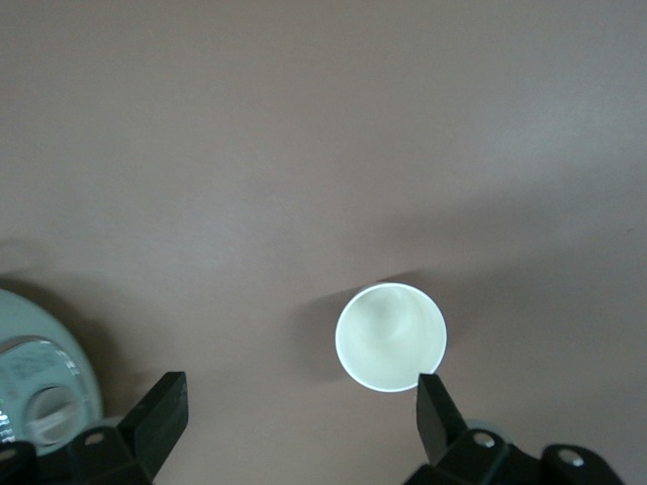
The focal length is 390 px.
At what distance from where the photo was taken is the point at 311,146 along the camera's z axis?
1.151 feet

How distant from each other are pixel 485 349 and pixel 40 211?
432 millimetres

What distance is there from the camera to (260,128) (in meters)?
0.352

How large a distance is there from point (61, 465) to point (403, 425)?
0.312 m

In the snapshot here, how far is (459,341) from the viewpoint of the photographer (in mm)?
353

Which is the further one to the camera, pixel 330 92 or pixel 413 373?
pixel 330 92

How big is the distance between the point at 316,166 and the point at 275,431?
24.9cm

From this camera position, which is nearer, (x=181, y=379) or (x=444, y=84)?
(x=181, y=379)

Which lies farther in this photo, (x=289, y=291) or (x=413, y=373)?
(x=289, y=291)

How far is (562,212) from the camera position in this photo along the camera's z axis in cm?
34.3

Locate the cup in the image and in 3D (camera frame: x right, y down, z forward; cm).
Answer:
(389, 337), at (5.7, 8.2, 35.2)

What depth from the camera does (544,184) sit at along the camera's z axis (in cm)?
34.3

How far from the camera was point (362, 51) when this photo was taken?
34.5cm

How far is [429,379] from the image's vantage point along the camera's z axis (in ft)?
0.468

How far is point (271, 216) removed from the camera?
1.167 feet

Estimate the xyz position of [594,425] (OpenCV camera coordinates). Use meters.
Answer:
(0.242, 0.161, 0.350)

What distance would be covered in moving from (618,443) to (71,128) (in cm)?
57.5

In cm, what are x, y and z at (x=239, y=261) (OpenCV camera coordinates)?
(-8.0, 1.3, 35.9)
